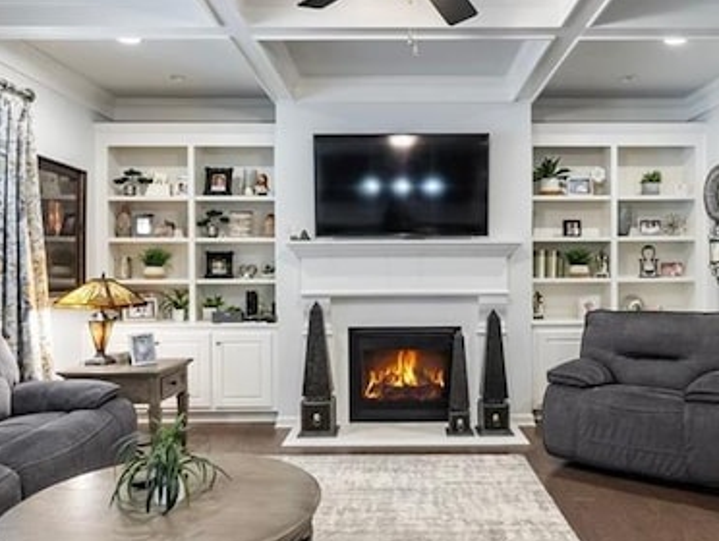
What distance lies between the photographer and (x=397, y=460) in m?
4.31

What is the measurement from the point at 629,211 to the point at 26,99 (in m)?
5.08

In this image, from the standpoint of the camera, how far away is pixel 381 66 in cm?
506

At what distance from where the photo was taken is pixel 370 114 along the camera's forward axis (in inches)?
210

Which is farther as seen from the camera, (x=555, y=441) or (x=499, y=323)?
(x=499, y=323)

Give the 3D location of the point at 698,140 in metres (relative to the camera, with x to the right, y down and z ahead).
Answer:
(3.08, -1.18, 5.50)

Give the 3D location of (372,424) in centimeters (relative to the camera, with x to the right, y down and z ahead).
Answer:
(12, 128, 527)

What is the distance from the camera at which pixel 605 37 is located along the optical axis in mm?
3727

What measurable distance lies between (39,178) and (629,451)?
4531 mm

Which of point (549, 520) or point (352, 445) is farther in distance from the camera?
point (352, 445)

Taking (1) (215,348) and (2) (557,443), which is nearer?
(2) (557,443)

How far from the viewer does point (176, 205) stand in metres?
6.10

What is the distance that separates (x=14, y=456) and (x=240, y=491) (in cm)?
123

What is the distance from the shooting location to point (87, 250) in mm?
5656

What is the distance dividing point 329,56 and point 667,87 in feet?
10.1

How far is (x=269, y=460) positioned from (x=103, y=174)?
3.98 meters

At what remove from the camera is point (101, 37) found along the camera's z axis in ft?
12.6

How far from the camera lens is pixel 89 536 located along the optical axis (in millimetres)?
1966

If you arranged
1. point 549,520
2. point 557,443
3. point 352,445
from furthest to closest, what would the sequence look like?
point 352,445 → point 557,443 → point 549,520

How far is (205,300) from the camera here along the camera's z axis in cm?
590

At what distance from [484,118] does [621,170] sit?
63.3 inches

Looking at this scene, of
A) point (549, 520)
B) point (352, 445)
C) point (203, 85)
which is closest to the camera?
point (549, 520)

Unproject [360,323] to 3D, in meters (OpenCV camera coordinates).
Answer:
(0.02, 0.45, 5.32)
